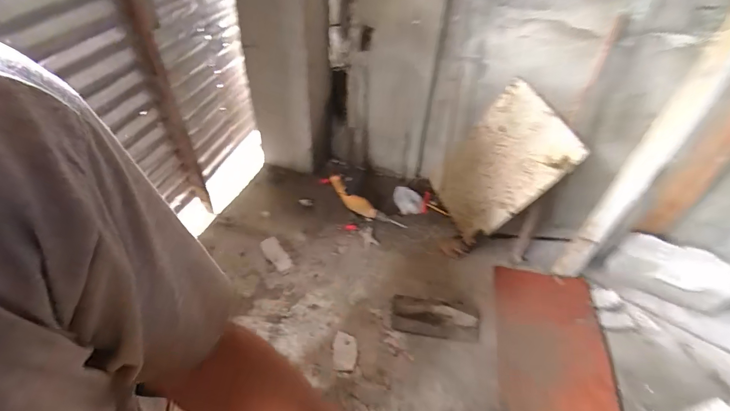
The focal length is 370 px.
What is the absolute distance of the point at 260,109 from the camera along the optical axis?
1769 mm

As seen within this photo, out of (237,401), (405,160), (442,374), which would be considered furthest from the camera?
(405,160)

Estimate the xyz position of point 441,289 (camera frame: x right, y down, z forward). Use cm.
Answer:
(30.9, 34.1, 149.6)

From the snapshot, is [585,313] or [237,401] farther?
[585,313]

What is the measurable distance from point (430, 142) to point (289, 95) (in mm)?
747

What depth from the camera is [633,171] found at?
1300mm

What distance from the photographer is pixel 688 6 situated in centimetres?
112.6

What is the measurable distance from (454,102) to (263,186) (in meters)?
0.990

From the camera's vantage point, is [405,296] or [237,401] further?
[405,296]

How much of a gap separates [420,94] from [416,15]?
1.242 feet

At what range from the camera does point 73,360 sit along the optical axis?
0.672 feet

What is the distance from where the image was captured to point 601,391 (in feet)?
3.945

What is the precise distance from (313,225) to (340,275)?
0.985 ft

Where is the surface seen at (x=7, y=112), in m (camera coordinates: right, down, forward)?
(-0.156, -0.041, 0.161)

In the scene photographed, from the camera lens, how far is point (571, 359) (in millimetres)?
1292

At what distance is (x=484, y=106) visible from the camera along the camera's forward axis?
63.64 inches

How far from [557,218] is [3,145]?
74.32 inches

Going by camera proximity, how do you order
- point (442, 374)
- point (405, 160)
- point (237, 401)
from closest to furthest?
point (237, 401)
point (442, 374)
point (405, 160)

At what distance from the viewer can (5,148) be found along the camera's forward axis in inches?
6.28

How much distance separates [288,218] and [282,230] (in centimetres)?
7.4

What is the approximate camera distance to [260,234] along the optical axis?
164.2cm

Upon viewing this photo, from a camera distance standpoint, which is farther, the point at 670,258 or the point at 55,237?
the point at 670,258

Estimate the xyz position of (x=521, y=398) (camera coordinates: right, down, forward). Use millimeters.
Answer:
(542, 666, 1281)
